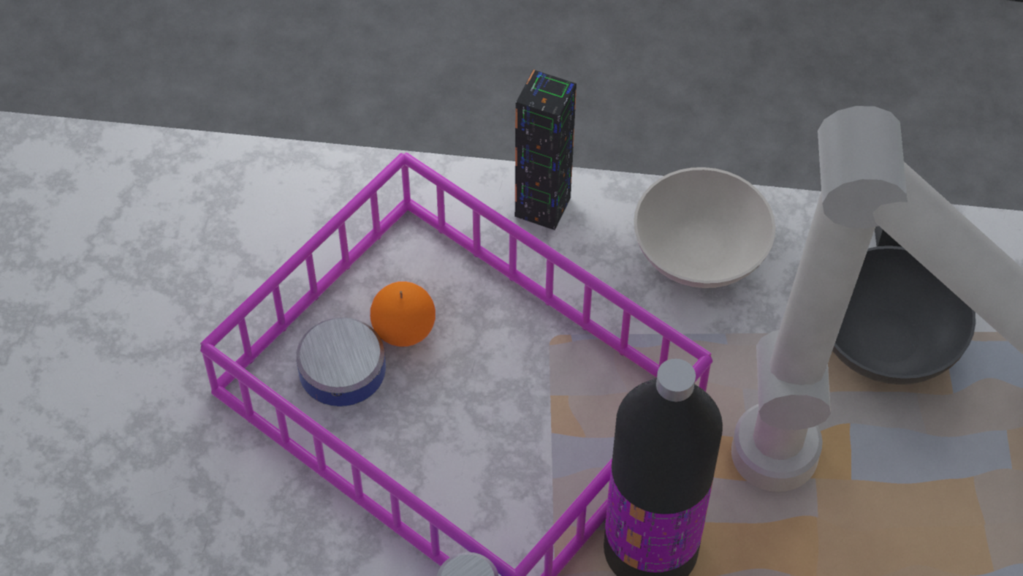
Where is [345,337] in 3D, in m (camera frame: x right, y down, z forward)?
(-0.160, 0.048, 1.844)

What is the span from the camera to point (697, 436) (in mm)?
1534

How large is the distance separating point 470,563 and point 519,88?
1643 millimetres

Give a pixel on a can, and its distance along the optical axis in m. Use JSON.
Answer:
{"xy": [340, 362], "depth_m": 1.828}

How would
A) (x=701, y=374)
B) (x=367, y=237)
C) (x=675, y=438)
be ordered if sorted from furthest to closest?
(x=367, y=237)
(x=701, y=374)
(x=675, y=438)

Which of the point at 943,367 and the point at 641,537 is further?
the point at 943,367

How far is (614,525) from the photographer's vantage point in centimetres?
167.6

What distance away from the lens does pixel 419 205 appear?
6.424 ft

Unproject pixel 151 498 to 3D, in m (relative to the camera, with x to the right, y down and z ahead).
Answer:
(-0.337, 0.198, 1.787)

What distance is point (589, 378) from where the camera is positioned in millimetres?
1860

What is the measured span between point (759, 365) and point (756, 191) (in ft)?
0.946

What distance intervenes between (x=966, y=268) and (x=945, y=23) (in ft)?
6.263

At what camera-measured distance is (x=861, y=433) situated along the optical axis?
5.996 ft

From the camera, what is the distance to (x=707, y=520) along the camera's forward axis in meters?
1.776

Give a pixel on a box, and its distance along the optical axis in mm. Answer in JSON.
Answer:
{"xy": [544, 148], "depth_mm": 1850}

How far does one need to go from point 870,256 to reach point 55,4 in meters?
1.826

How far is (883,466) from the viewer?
1808mm

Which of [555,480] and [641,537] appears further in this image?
[555,480]

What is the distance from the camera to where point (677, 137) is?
3.094 metres
